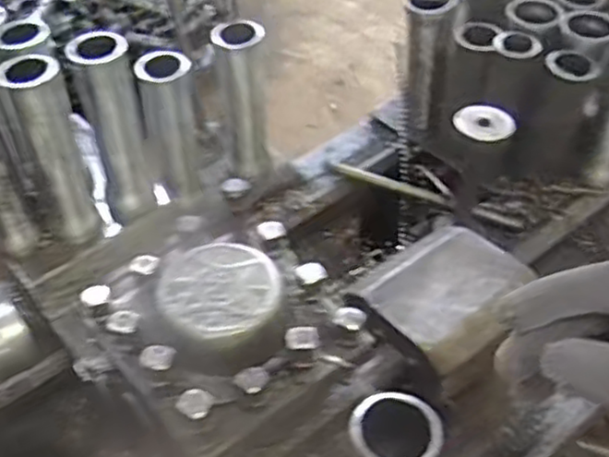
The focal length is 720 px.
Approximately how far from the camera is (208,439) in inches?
17.53

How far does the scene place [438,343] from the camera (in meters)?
0.584

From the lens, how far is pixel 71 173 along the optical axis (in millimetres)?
688

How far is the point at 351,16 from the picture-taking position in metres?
2.493

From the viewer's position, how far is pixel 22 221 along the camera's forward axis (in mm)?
707

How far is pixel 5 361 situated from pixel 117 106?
0.262 metres

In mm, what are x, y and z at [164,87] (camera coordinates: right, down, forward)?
(-141, -141, 713)

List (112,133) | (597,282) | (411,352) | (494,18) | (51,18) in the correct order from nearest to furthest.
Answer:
(597,282)
(411,352)
(112,133)
(494,18)
(51,18)

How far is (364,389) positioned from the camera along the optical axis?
1.866 feet

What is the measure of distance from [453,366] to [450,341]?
0.023 metres

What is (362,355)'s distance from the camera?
0.507 metres

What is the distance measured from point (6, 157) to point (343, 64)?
187.5cm

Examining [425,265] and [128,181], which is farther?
[128,181]

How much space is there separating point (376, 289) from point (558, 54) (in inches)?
13.88

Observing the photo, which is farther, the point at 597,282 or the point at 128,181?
the point at 128,181

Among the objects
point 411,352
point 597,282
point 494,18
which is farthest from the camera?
point 494,18

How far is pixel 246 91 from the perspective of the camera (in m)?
0.789

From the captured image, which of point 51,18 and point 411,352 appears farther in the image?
point 51,18

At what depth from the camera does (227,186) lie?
53.9 centimetres

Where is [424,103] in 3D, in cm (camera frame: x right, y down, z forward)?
(14.9, -15.6, 92.3)

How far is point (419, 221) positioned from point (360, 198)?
0.305ft

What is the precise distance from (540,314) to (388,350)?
0.884 feet

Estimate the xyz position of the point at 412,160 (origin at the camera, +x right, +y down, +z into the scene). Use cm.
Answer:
(13.7, -8.7, 93.9)
